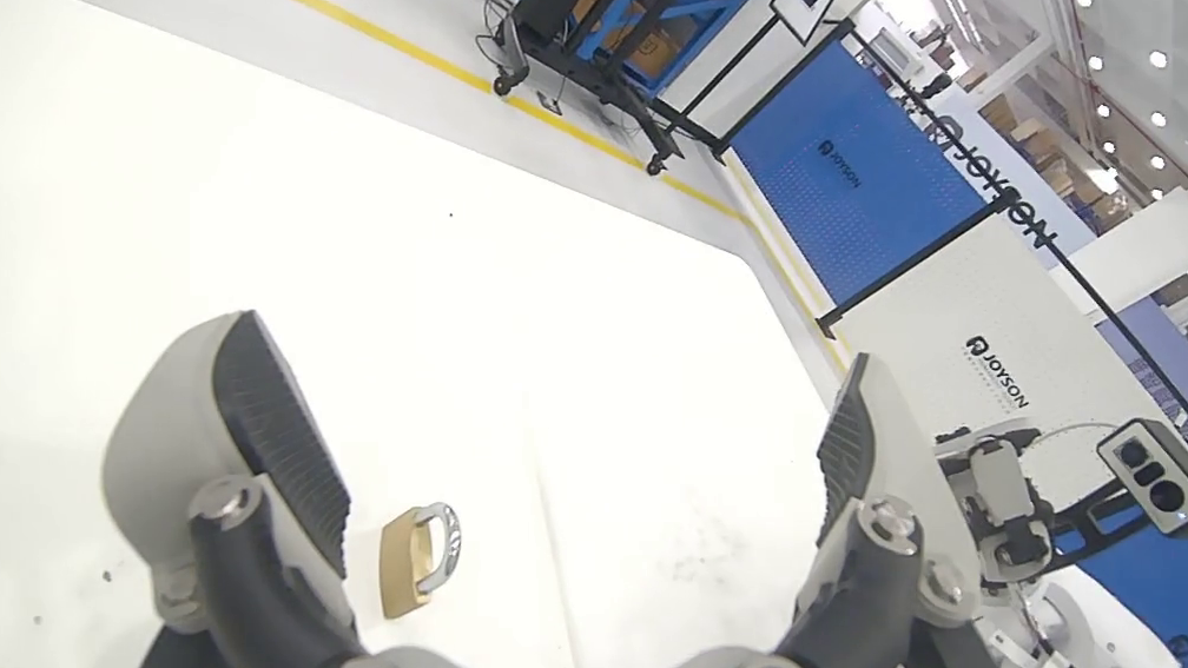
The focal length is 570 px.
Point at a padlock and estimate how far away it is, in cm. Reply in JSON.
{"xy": [416, 560], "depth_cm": 25.9}
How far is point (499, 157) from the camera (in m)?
2.019
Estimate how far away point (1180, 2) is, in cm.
415.2
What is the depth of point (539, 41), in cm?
242.7
